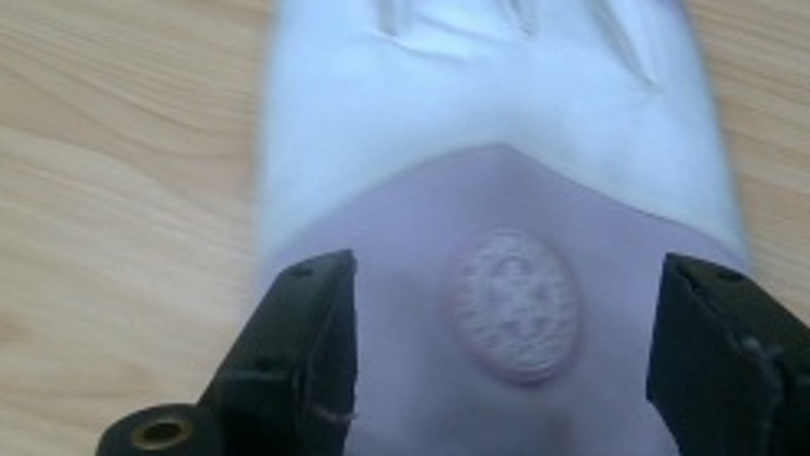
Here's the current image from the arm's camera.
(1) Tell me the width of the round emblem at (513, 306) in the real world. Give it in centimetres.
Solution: 2.2 cm.
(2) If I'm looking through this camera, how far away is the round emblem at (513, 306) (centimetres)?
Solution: 11.1 cm.
